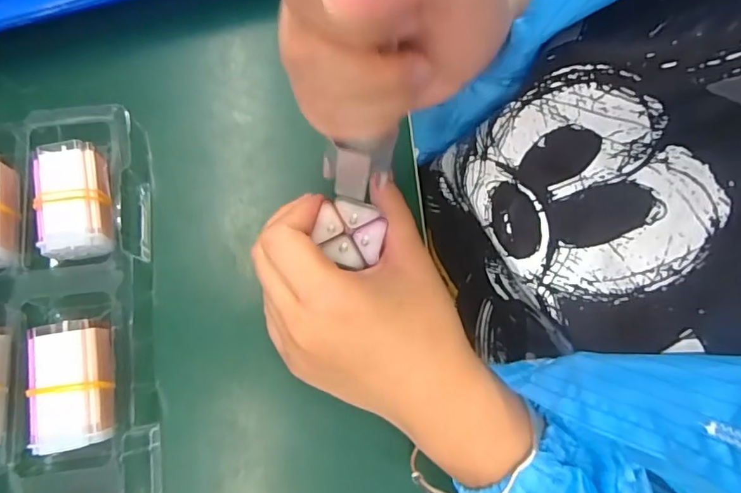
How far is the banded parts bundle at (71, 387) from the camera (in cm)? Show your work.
Edge pixels: (71, 320), (70, 451)
True size ≈ 6.6 cm
Apparent size = √((71 − 70)² + (451 − 320)²) = 131 px
Focal length ≈ 500 px
Distance = focal length × true size ÷ apparent size = 500 × 6.6 ÷ 131 = 25.2 cm
